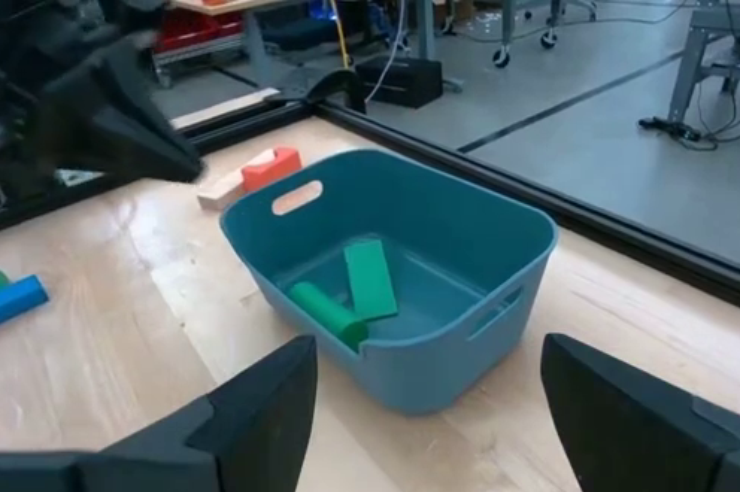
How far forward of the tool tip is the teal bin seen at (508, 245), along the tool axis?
Approximately 20.5 cm

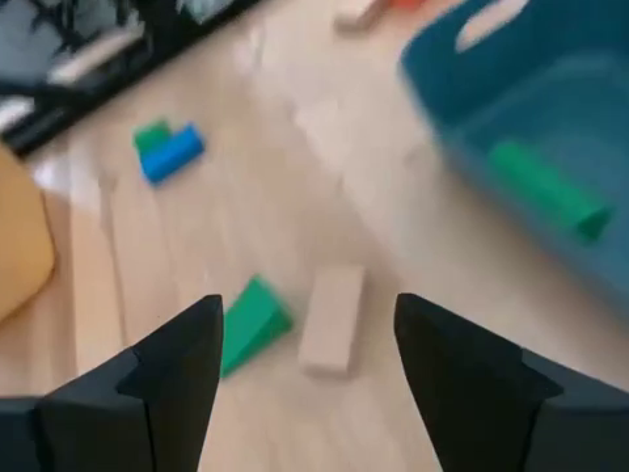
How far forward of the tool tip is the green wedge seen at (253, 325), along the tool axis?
Approximately 11.7 cm

